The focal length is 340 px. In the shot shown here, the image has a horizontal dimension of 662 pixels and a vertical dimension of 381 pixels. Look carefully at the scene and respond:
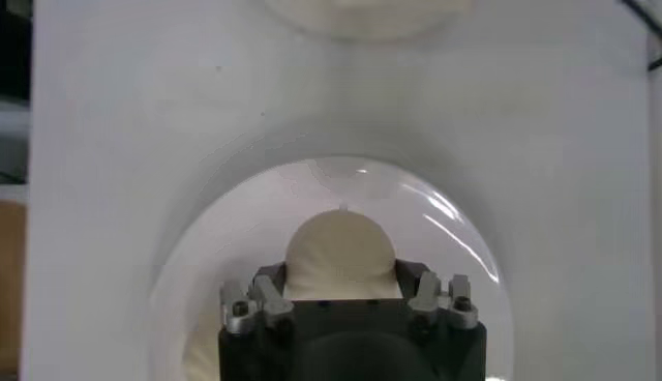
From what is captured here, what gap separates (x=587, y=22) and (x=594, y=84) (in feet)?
0.22

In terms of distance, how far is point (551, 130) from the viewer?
345mm

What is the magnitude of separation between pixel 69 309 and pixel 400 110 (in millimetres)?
349

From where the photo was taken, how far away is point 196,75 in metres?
0.32

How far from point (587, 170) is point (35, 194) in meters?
0.53

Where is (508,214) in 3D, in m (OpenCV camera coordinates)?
(0.174, 0.018, 0.337)

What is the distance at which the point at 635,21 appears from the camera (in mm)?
359

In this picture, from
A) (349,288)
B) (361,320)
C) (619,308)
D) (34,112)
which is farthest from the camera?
(619,308)

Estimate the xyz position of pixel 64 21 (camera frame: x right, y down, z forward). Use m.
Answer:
(-0.243, -0.158, 0.305)

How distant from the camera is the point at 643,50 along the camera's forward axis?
35.8cm

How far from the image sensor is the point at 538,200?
340mm

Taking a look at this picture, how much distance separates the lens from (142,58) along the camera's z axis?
311 millimetres

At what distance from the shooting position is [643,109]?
354mm

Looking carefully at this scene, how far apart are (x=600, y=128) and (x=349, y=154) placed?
26.5 cm

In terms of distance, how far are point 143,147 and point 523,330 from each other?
0.40 meters

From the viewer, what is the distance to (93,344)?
29.4 cm

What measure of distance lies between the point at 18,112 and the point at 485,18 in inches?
37.26

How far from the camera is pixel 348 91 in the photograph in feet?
1.08

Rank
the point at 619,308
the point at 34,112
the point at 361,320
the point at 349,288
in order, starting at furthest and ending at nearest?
1. the point at 619,308
2. the point at 34,112
3. the point at 349,288
4. the point at 361,320

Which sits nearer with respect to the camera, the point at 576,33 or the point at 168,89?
the point at 168,89

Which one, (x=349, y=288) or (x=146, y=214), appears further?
(x=146, y=214)

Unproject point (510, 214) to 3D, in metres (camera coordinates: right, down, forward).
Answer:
(0.176, 0.018, 0.337)

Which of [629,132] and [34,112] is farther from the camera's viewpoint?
[629,132]
